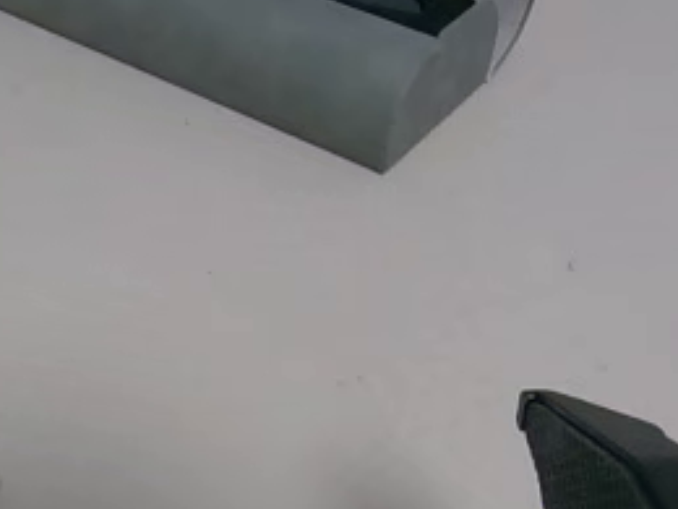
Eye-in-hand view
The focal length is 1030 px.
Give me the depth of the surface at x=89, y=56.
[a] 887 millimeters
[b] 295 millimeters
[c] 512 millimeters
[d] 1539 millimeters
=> b
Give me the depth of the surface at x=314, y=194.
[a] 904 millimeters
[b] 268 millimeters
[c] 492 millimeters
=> b
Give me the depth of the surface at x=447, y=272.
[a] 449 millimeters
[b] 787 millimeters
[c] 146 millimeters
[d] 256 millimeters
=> d
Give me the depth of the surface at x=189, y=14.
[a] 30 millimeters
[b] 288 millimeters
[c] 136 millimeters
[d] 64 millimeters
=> b
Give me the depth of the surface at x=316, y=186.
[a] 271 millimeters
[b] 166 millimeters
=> a
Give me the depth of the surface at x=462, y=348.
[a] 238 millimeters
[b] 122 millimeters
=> a
